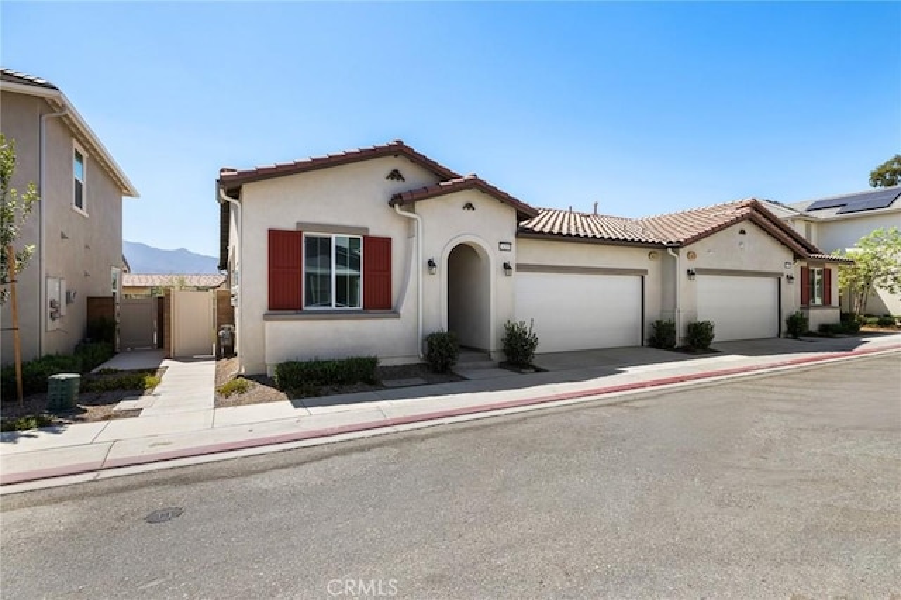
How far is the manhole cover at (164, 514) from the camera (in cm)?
450.8
